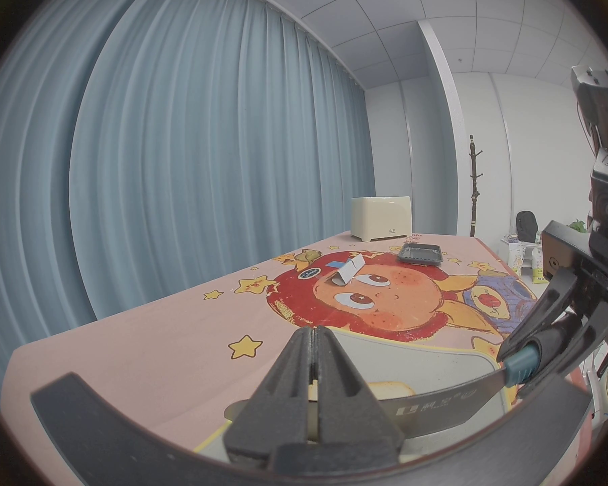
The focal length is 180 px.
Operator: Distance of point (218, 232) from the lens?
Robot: 82.7 cm
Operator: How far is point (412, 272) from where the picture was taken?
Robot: 31.6 cm
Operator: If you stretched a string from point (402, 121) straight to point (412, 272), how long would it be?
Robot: 275.6 cm
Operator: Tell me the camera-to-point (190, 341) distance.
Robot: 17.2 cm
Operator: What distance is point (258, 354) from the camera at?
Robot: 15.9 cm
